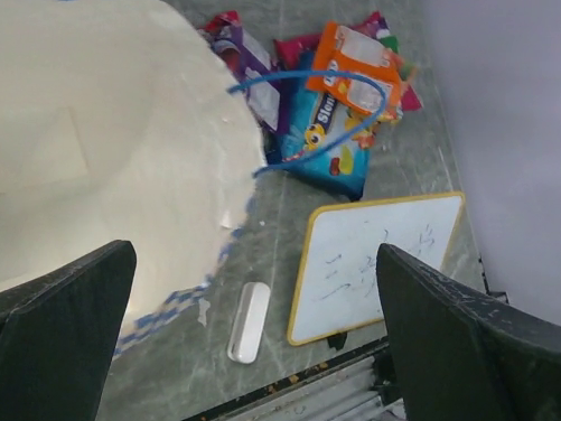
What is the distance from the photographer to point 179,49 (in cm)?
34.9

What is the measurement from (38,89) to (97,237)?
179 mm

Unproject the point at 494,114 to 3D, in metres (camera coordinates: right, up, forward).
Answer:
(0.426, 0.191, 0.872)

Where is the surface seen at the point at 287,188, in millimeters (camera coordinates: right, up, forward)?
(10, 34, 680)

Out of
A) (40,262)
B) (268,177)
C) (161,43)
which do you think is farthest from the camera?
(268,177)

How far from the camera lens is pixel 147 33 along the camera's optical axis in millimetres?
344

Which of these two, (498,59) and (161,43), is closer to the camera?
(161,43)

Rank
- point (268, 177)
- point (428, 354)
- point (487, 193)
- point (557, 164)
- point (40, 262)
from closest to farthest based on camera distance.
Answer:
point (428, 354) → point (40, 262) → point (268, 177) → point (557, 164) → point (487, 193)

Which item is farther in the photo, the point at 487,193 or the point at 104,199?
the point at 487,193

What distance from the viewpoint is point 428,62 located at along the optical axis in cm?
91.7

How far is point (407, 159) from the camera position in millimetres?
834

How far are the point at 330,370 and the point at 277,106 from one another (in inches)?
15.99

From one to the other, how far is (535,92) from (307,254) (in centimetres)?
56.8

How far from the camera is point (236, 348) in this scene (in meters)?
0.564

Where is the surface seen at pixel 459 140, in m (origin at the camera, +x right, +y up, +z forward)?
(0.386, 0.151, 0.945)

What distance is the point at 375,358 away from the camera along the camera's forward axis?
2.354 feet

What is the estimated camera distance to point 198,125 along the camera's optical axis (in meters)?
0.386

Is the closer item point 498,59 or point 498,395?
point 498,395

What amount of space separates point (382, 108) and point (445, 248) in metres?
0.251

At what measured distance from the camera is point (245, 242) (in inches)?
24.78

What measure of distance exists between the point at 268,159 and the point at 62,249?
0.301 m

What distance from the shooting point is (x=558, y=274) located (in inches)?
32.39

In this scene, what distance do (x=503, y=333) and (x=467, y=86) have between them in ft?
3.113
